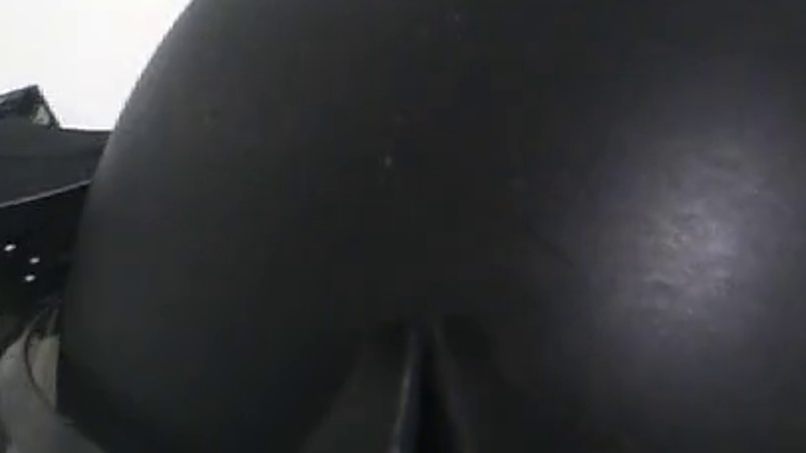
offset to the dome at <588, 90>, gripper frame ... Right by 1.9 centimeters, up by 3.7 centimeters, forward by 0.5 centimeters.
